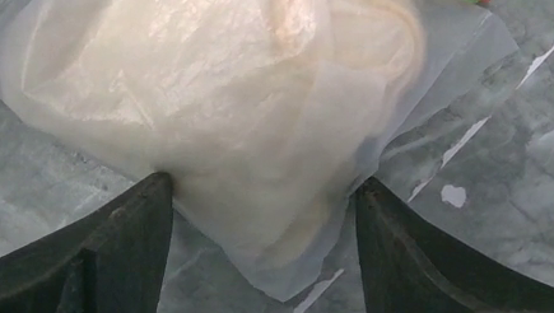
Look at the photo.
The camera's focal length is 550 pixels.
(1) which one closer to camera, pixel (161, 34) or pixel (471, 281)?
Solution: Pixel (471, 281).
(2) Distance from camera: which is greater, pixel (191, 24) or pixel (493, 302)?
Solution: Pixel (191, 24).
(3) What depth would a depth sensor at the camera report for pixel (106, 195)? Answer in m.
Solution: 0.16 m.
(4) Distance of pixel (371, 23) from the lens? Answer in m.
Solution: 0.12 m.
